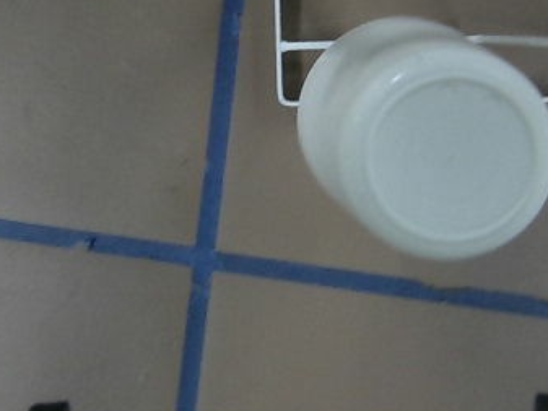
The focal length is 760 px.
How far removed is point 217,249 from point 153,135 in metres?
0.063

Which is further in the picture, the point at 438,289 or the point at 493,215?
the point at 438,289

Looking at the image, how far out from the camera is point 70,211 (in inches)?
14.41

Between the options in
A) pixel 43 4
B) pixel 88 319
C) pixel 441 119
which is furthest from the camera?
pixel 88 319

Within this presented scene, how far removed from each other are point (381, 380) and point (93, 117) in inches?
7.42

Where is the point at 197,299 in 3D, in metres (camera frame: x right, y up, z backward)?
(-0.037, -0.046, -0.372)

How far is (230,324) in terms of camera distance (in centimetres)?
37.4

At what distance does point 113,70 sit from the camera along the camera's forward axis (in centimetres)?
35.2

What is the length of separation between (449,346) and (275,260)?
9.3 cm

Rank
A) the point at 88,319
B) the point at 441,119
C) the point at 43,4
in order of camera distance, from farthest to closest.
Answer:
the point at 88,319
the point at 43,4
the point at 441,119

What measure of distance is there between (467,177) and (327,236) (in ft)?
0.552

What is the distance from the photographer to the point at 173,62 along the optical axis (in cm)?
35.0

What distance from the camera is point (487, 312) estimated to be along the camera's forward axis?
0.369 m

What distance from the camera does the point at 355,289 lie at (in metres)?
0.369

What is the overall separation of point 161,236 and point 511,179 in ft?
0.673

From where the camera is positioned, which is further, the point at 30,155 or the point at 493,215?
the point at 30,155

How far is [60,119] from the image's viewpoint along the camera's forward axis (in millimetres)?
357

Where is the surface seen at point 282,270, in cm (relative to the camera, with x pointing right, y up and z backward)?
(0.4, -3.1, -36.8)

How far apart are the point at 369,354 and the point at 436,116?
0.668 ft

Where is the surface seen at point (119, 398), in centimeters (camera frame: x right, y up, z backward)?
(-7.7, -9.6, -38.4)

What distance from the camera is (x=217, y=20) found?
1.133 ft

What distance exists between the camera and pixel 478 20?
0.341 meters
